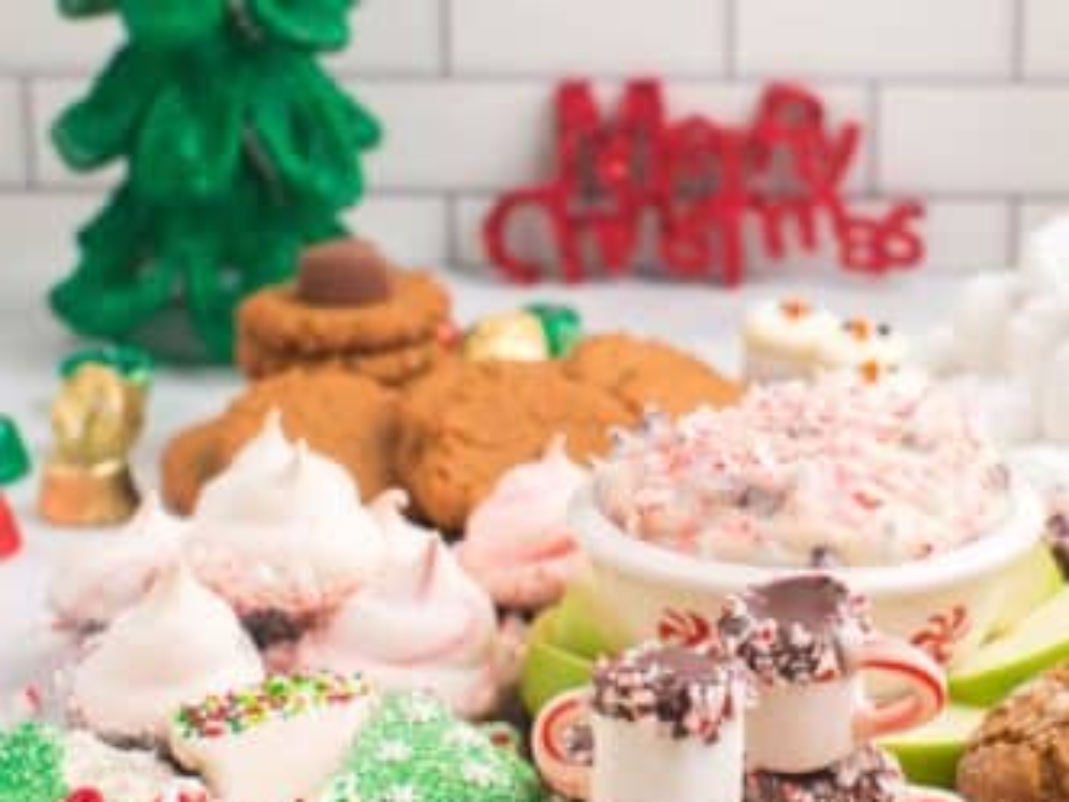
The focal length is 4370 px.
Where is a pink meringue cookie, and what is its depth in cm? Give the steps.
Position in the image: (416, 632)
Endpoints: (304, 636), (497, 642)
Span in pixels = sqrt((497 - 304)**2 + (642 - 636)**2) = 193 px
Real span ~ 4.2 cm
Depth = focal length * real span / span in pixels = 4370 * 4.2 / 193 = 95.1 cm
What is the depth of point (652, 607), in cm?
91.6
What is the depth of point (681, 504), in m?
0.918
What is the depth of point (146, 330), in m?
1.304
